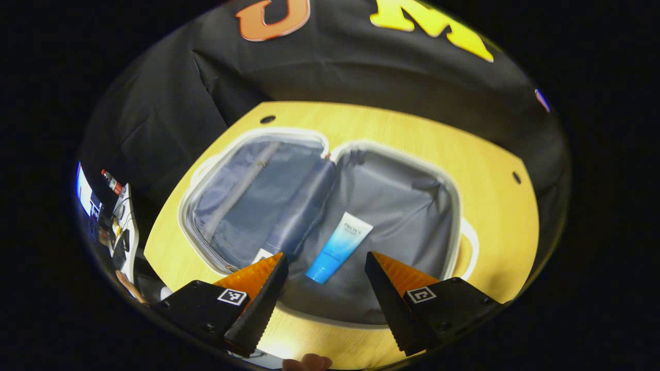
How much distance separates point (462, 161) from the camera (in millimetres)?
315

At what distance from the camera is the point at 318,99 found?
45.4 cm

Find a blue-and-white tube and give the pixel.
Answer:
(339, 247)

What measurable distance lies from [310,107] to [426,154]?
380mm

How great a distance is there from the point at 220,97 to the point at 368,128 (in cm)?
63.6

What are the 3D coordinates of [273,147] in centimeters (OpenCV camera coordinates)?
(-10.7, -8.7, 29.3)

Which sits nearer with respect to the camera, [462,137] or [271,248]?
[271,248]

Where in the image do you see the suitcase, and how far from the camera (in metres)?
(454, 206), 0.193 metres

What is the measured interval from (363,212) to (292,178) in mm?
123

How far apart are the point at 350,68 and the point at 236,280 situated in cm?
51.1

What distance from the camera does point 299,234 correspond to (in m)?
0.18

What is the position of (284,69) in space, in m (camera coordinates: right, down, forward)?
(-0.136, -0.410, 0.361)

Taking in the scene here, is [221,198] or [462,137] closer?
[221,198]

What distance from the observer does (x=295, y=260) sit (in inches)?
7.43

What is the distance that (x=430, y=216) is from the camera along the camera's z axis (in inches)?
8.41

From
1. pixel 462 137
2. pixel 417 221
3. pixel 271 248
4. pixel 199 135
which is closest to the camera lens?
pixel 271 248

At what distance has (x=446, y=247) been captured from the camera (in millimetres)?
165

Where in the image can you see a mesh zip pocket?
(247,190)

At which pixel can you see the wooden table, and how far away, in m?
(412, 134), 0.372 m

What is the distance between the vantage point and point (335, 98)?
43.4 centimetres

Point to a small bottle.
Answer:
(110, 181)

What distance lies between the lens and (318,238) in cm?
21.1
